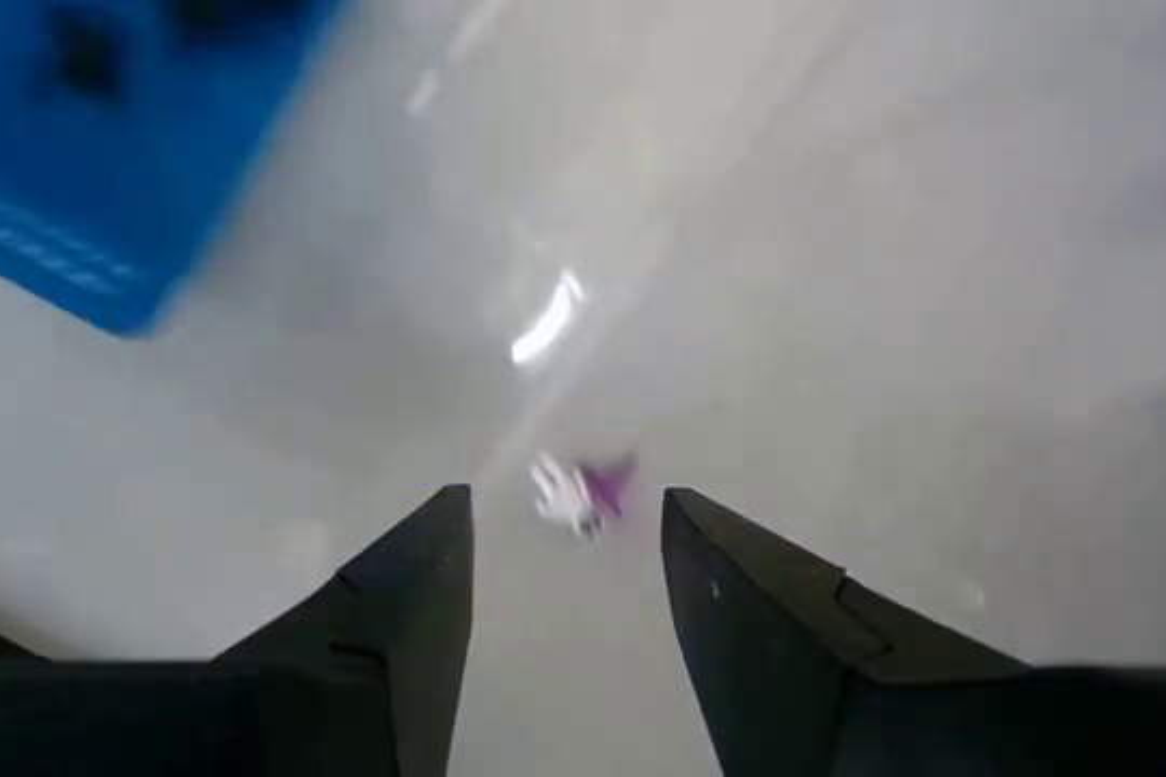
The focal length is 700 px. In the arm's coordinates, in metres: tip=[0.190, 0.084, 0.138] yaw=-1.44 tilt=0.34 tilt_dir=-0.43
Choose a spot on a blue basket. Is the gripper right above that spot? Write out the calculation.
Blue basket: at (37, 126)
Spot straight below the gripper: (462, 423)
Error right in the image ≈ -0.131 m
Error up in the image ≈ 0.095 m
Image right, in the arm's axes = (cos(yaw), sin(yaw)) = (cos(-1.44), sin(-1.44)) = (0.130, -0.991)
Image up, in the arm's axes = (-sin(yaw), cos(yaw)) = (0.991, 0.130)
Move = error right · image right + error up · image up = -0.131 · (0.130, -0.991) + 0.095 · (0.991, 0.130) = (0.077, 0.142) m
Goal = tip + move = (0.190, 0.084) + (0.077, 0.142) = (0.267, 0.226) m
Length of the move = √(0.077² + 0.142²) = 0.162 m
Lined up (within 0.02 m)? 0.162 ≥ 0.02, so no
